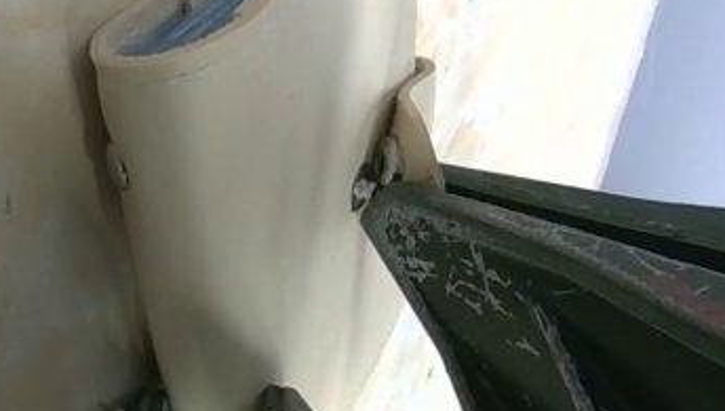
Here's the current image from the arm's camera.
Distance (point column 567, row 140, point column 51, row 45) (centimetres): 34.6
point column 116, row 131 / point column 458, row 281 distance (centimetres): 6.4
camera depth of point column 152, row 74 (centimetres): 10.2
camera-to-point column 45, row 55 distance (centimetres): 10.1
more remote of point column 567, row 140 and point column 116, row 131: point column 567, row 140
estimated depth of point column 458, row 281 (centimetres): 14.9
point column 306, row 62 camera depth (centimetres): 12.8
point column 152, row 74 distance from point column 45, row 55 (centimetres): 1.3
